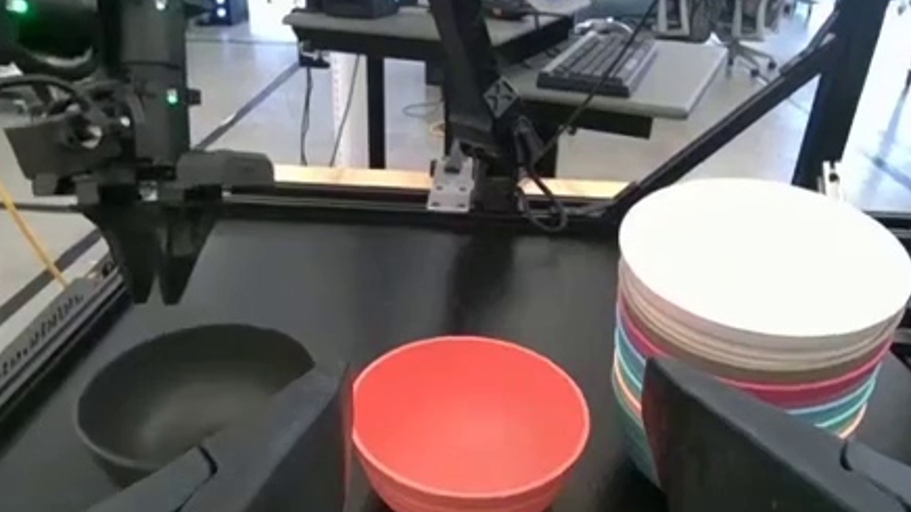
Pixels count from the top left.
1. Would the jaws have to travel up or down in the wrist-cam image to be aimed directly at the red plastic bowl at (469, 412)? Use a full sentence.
Seen from the hand camera, aiming at the red plastic bowl at (469, 412) calls for a shift down.
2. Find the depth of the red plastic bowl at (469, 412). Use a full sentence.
Along the camera's viewing axis, the red plastic bowl at (469, 412) is 48.6 centimeters out.
